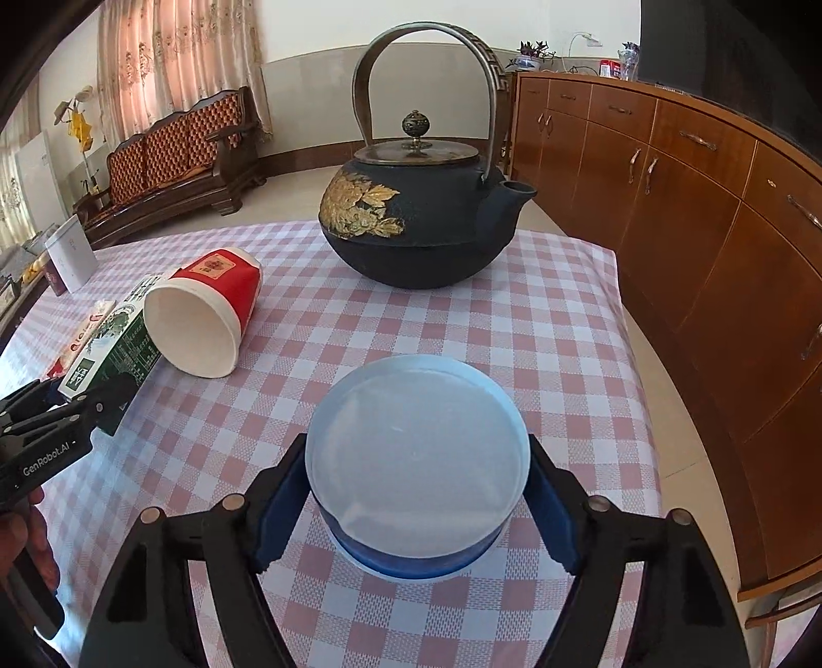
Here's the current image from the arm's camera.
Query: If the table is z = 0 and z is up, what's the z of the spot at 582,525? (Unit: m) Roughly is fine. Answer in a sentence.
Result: It's 0.06m up.
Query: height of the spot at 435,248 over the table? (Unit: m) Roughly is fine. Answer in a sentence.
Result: It's 0.05m up.
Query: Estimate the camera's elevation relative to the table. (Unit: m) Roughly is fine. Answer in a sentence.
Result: The camera is at 0.14m.
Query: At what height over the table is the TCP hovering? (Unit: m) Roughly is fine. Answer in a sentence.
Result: I'd estimate 0.02m.
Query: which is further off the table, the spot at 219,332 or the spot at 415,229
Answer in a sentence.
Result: It's the spot at 415,229.
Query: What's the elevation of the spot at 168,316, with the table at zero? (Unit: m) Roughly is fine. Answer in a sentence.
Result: It's 0.05m up.
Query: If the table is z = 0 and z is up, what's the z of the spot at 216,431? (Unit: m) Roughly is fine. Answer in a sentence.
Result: Its height is 0.00m.
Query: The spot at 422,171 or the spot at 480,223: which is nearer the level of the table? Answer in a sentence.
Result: The spot at 480,223 is lower.
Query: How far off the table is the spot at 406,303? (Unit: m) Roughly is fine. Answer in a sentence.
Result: Its height is 0.00m.
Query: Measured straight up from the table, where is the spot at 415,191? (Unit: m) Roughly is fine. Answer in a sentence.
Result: It's 0.08m up.
